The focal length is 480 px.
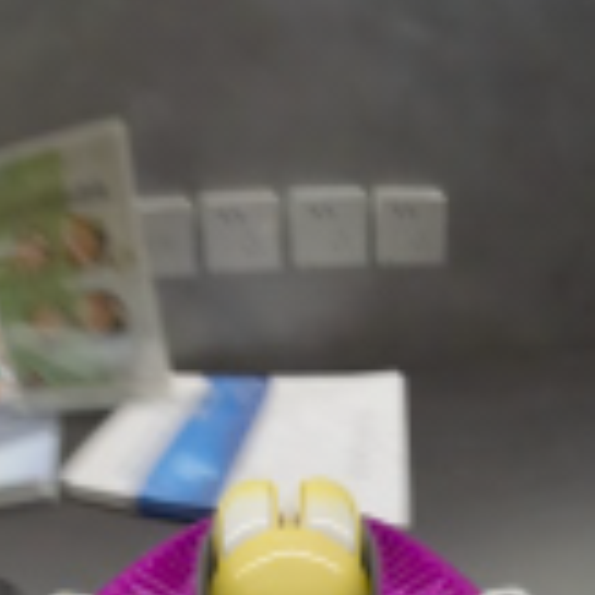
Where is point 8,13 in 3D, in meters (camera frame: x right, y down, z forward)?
(-0.371, -0.389, 0.453)

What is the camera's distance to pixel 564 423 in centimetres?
47.3

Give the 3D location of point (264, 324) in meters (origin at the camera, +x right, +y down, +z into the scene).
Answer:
(-0.041, 0.033, 0.595)

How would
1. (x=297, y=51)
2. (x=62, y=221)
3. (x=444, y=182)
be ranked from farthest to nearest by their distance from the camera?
(x=444, y=182), (x=297, y=51), (x=62, y=221)

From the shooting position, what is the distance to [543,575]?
272 millimetres

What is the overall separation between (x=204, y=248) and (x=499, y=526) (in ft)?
1.423

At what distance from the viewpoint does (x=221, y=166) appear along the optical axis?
1.773 feet

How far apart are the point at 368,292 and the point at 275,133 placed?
8.79 inches

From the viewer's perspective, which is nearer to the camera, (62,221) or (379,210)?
(62,221)

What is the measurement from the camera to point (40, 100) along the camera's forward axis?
1.629ft

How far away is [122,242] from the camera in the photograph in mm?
476

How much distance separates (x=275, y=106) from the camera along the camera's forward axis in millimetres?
526

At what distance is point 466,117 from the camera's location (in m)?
0.542

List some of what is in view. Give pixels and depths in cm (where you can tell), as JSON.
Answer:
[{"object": "yellow mouse", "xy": [281, 586]}, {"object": "upright leaflet", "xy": [57, 259], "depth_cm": 47.6}]

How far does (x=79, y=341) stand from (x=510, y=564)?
1.597 ft

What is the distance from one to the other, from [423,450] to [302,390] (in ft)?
0.480

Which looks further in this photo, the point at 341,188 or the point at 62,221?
the point at 341,188

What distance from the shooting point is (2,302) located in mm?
485
